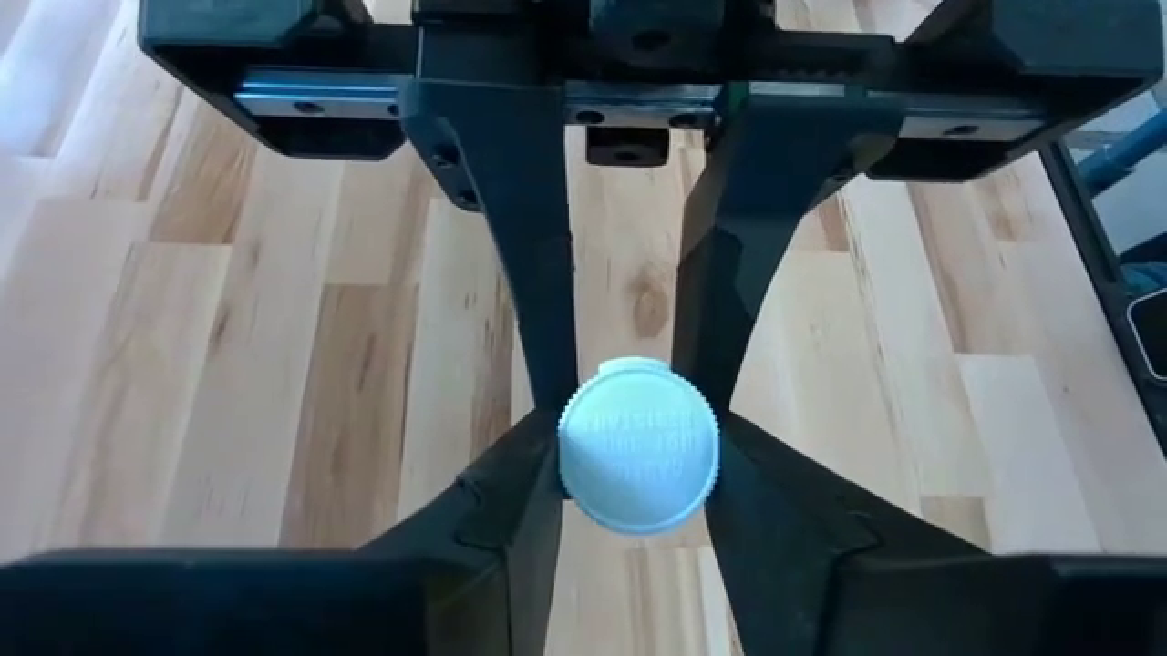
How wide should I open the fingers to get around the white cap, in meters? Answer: ~0.026 m
